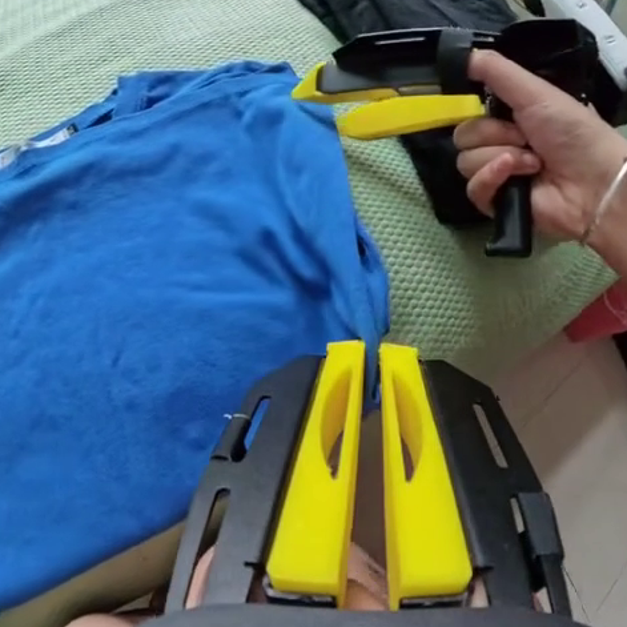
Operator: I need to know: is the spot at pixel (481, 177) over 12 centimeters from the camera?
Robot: Yes
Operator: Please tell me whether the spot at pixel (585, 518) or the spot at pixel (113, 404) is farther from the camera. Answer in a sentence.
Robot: Comparing the spot at pixel (585, 518) with the spot at pixel (113, 404), the object at greater depth is the spot at pixel (585, 518).
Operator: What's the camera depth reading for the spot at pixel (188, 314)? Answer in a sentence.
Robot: The image puts the spot at pixel (188, 314) at a depth of 24.2 centimeters.
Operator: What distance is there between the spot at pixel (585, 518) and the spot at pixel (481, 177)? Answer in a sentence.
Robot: Measured point to point, the spot at pixel (585, 518) and the spot at pixel (481, 177) are 116.4 centimeters apart.
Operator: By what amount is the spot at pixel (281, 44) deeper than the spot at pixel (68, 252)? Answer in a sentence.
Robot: In this image, the spot at pixel (281, 44) is behind the spot at pixel (68, 252) by roughly 12.4 centimeters.
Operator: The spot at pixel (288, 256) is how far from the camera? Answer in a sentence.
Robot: From the look of it, the spot at pixel (288, 256) is 26.5 centimeters from the camera.
